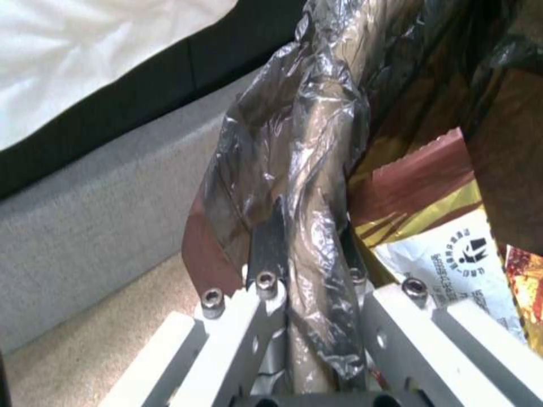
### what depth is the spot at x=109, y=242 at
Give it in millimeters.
366mm

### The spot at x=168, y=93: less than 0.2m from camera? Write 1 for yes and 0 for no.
0

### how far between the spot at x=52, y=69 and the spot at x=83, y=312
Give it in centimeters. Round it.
28cm

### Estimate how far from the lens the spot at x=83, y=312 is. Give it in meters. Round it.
0.40m

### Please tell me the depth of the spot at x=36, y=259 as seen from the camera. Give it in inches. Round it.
12in

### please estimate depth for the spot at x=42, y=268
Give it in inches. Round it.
13in

